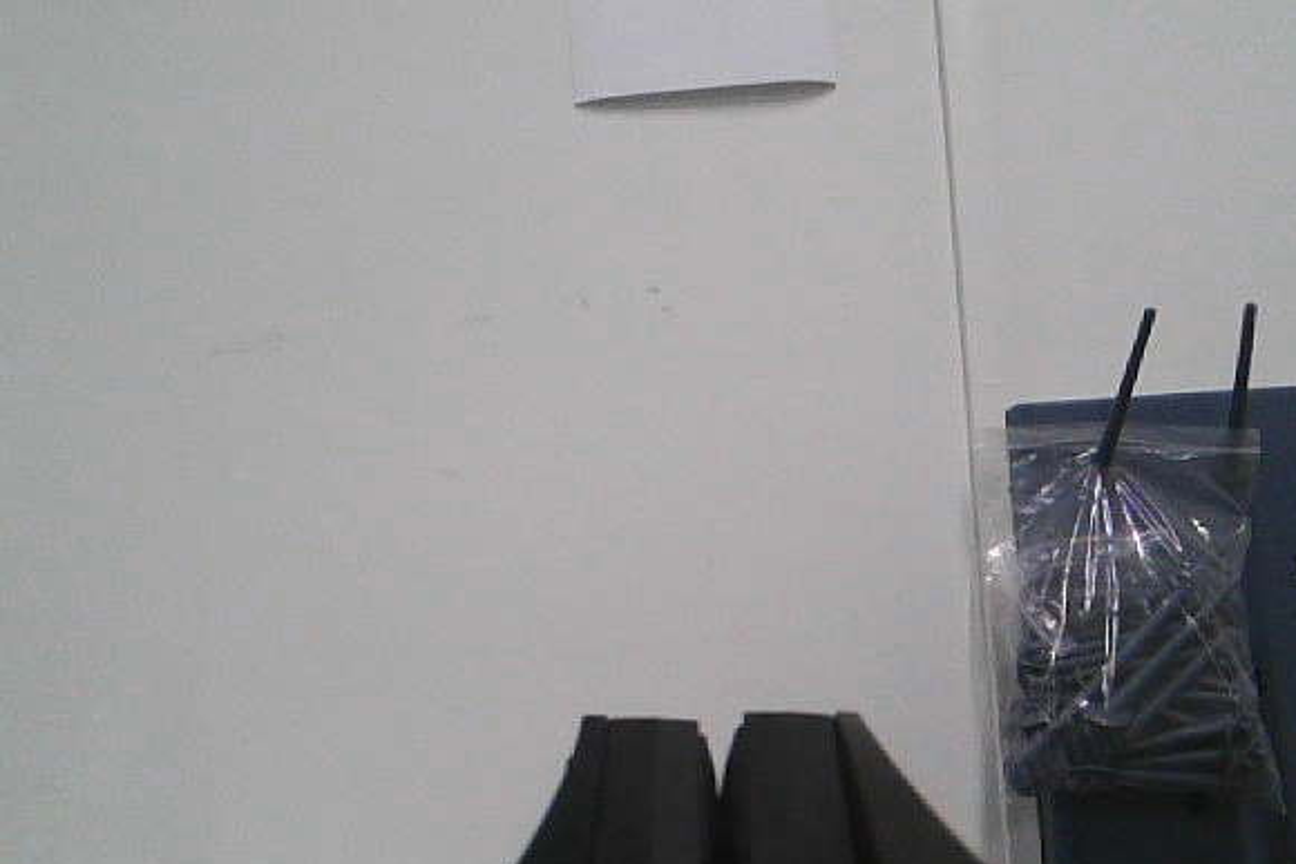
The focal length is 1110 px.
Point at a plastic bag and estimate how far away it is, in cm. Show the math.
Location: (1113, 579)
Endpoints: (1117, 450), (1139, 789)
Size in the image = sqrt((1139 - 1117)^2 + (789 - 450)^2) = 340 px
Real size ≈ 23.4 cm
Distance = focal length * real size / size in the image = 1110 * 23.4 / 340 = 76.4 cm
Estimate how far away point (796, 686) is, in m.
0.830
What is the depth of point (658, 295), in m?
0.861
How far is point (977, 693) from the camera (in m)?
0.826
